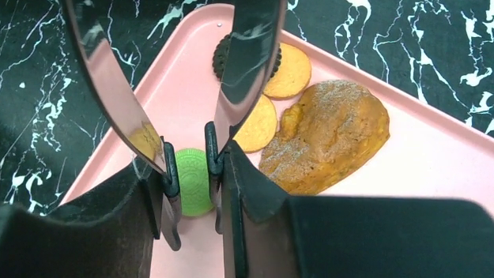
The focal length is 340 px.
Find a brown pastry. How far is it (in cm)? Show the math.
Pixel: (333, 133)
Endpoints: (291, 107), (356, 169)
Size in the image = sqrt((356 - 291)^2 + (169 - 107)^2) = 90 px
Actual size: about 5.8 cm
Distance = focal length * actual size / size in the image = 340 * 5.8 / 90 = 21.9 cm
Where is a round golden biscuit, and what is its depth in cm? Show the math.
Pixel: (288, 82)
Endpoints: (282, 98), (299, 50)
Size in the image = sqrt((299 - 282)^2 + (98 - 50)^2) = 51 px
Actual size: about 3.7 cm
Distance = focal length * actual size / size in the image = 340 * 3.7 / 51 = 24.7 cm
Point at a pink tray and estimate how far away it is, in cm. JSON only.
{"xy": [440, 159], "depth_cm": 22.7}
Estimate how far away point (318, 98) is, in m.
0.227
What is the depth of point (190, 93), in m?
0.251
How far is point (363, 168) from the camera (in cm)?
23.0
